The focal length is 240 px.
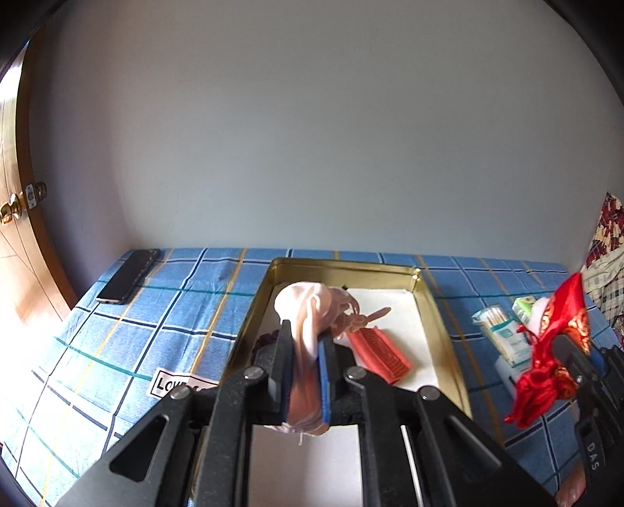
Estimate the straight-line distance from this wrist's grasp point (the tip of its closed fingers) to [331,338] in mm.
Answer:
29

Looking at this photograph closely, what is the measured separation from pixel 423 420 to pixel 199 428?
0.072m

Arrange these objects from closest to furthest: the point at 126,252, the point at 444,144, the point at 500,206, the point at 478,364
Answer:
the point at 478,364
the point at 444,144
the point at 500,206
the point at 126,252

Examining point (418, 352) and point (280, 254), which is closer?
point (418, 352)

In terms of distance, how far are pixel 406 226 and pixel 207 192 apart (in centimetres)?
35.5

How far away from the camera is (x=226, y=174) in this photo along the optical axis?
360 millimetres

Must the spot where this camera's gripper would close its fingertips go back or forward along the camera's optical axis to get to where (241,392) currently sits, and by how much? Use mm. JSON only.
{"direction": "back", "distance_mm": 63}

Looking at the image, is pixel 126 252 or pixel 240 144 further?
pixel 126 252

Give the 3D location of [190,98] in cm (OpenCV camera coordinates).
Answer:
(-18.8, -27.5, 28.5)

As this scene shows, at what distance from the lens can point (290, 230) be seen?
16.20 inches

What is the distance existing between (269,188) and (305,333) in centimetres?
31.4

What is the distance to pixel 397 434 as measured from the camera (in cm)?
5.0

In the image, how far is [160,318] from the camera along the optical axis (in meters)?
0.282

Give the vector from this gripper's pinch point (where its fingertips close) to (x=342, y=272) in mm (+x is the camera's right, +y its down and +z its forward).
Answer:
(51, -28, 189)

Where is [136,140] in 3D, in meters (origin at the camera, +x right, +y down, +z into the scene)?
(-0.314, -0.236, 0.316)

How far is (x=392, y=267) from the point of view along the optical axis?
0.305 m

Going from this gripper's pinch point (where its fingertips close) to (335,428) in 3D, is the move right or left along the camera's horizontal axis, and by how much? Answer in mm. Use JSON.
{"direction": "right", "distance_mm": 27}

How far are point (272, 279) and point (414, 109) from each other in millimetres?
339

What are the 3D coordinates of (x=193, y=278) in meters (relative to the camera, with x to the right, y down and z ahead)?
(-0.181, 0.019, 0.357)

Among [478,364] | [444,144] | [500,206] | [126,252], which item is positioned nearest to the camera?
[478,364]

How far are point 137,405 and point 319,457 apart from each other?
189 millimetres

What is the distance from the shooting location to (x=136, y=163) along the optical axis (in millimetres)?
341

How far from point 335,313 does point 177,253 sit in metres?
0.399

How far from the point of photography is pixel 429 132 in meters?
0.303

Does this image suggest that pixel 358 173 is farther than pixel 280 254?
No

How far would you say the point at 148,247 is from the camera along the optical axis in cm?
43.9

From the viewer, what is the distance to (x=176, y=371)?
8.56 inches
